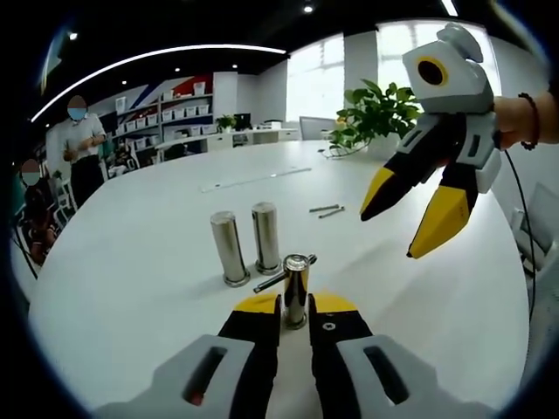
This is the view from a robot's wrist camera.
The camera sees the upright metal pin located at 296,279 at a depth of 95 millimeters.
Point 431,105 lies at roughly 108 millimeters from the camera.
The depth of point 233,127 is 3197 millimeters.
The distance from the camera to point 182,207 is 295 millimeters.
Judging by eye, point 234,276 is 150 millimeters from the camera.
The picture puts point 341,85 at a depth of 2613 millimeters.
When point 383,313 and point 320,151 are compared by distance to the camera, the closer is point 383,313.
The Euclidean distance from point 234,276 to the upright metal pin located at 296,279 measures 78 millimeters.
